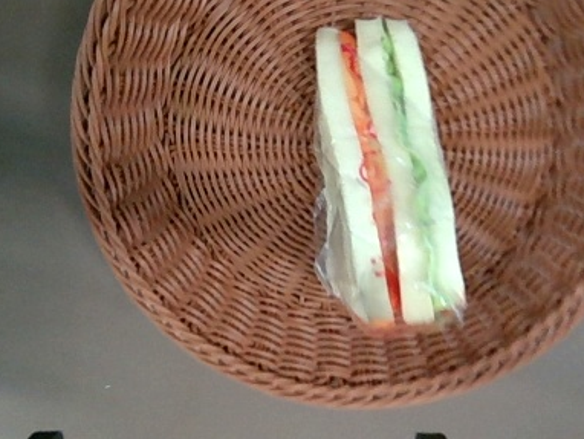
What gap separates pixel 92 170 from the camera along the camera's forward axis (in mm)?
306

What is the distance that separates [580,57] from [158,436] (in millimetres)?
367

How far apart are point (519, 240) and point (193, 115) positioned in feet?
0.660

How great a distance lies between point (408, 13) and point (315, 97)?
66 millimetres

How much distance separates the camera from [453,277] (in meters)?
0.249

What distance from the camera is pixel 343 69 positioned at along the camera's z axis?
0.941 feet

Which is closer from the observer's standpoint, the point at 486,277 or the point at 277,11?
the point at 277,11

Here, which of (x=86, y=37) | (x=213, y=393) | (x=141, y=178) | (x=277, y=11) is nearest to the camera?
(x=86, y=37)

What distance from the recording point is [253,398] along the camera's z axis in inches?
16.33

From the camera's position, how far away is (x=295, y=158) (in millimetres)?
338

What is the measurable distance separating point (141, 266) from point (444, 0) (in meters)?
0.213

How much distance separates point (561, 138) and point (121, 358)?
12.33 inches

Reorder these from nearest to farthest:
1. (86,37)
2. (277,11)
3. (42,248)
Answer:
(86,37)
(277,11)
(42,248)

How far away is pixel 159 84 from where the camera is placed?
0.329 m

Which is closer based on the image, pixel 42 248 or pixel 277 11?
pixel 277 11

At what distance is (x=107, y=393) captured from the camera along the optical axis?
0.421 m

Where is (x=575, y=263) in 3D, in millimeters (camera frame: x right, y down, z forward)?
(151, 24, 315)

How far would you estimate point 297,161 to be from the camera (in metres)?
0.339

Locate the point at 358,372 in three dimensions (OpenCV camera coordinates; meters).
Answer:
(0.040, 0.092, 0.351)

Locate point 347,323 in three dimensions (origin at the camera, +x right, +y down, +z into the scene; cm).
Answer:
(3.5, 6.6, 37.2)

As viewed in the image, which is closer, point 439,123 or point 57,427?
point 439,123

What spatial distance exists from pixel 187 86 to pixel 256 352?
6.22 inches

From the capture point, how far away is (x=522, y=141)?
326mm
